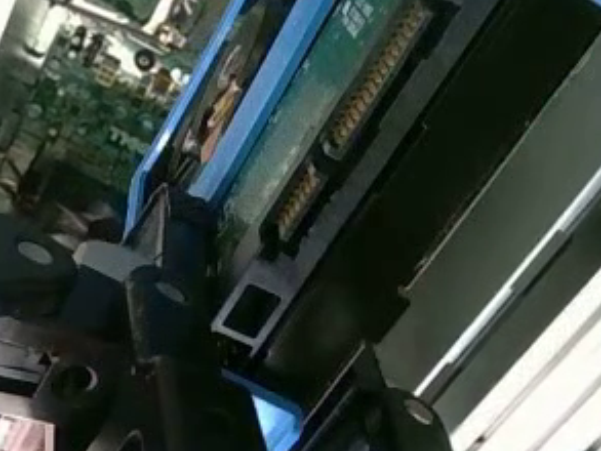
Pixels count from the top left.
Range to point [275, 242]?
Approx. 12.8 cm
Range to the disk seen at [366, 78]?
Approx. 12.1 cm
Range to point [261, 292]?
Approx. 13.1 cm
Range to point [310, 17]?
Approx. 14.4 cm
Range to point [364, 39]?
Approx. 12.4 cm
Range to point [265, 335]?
Approx. 13.1 cm
